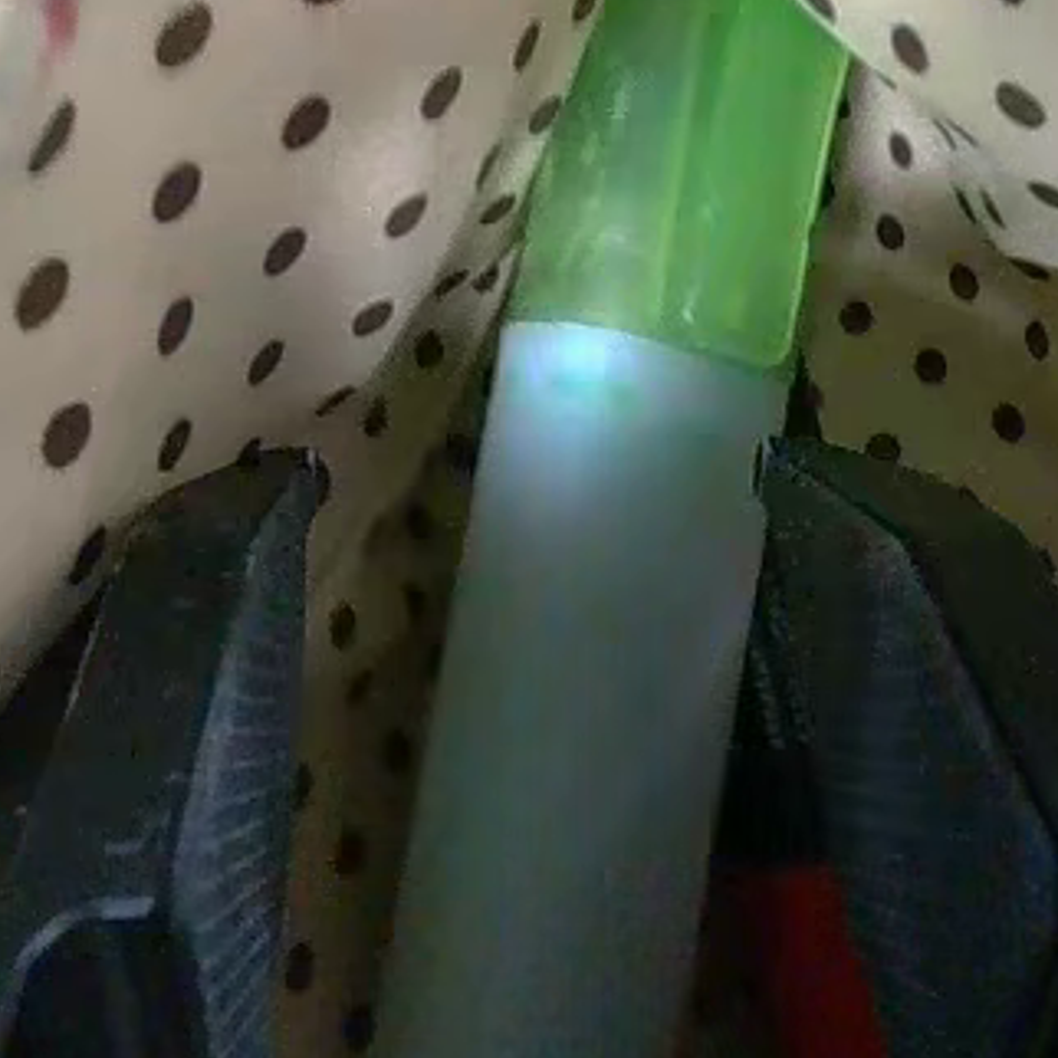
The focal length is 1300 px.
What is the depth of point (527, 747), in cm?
11.3
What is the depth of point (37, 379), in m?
0.071
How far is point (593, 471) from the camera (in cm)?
11.4
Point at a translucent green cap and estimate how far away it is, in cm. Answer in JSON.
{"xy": [685, 152], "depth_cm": 11.5}
